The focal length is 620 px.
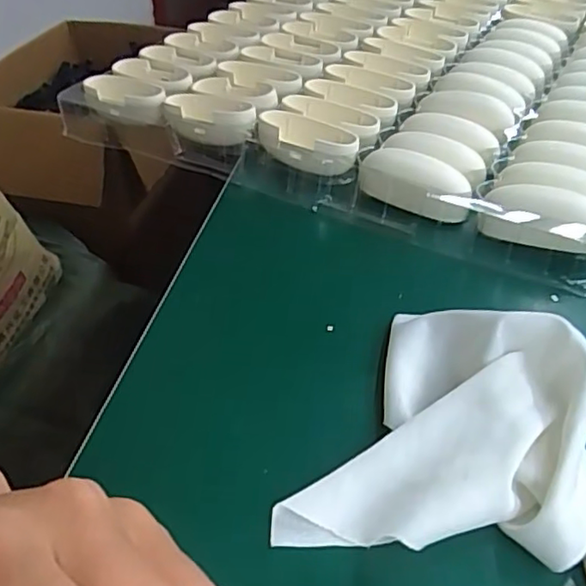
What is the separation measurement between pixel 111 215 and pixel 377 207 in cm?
92.3

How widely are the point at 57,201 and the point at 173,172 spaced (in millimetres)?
227

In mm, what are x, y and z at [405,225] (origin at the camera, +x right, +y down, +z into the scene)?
(65, -39, 353)

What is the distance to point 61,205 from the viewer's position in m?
1.18

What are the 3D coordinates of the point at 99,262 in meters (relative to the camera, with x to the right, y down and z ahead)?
(-0.379, -0.061, 1.225)

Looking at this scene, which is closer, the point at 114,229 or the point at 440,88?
the point at 440,88

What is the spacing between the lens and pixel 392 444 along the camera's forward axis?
9.47 inches

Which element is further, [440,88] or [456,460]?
[440,88]

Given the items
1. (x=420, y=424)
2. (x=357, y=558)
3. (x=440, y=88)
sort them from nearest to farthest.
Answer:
(x=357, y=558)
(x=420, y=424)
(x=440, y=88)

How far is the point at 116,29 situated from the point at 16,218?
2.218 ft

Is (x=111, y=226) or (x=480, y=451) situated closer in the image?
(x=480, y=451)

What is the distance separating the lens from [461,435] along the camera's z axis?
0.23 metres

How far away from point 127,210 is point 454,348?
1035 millimetres

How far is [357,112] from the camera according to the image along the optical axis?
40.8 centimetres

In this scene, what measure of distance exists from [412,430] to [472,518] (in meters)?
0.04

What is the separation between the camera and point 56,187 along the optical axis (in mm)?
1161

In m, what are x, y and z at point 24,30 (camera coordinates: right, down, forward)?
(-0.672, -0.659, 1.548)

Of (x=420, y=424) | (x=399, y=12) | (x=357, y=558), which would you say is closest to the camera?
(x=357, y=558)

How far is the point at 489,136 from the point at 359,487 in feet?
0.84

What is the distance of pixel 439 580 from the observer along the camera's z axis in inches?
8.36

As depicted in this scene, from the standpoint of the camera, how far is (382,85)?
0.44 metres

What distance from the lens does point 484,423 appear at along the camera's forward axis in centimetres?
23.4

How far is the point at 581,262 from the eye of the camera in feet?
1.06
